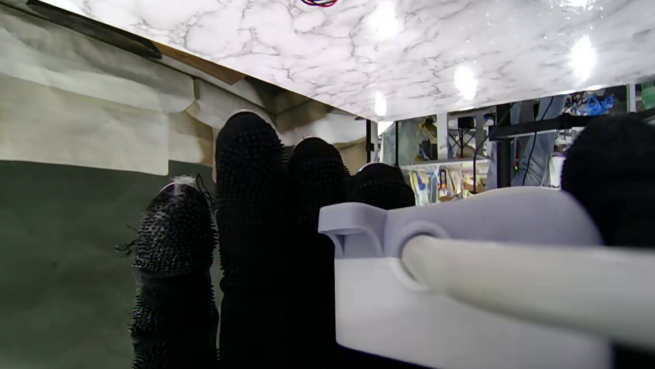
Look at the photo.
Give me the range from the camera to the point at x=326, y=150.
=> 97 mm.
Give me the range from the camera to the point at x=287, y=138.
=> 1099 mm.
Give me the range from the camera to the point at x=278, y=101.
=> 1089 mm.
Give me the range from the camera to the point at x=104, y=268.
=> 569 mm.
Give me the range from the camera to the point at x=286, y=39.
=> 413 mm.
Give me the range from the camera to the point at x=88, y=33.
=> 614 mm.
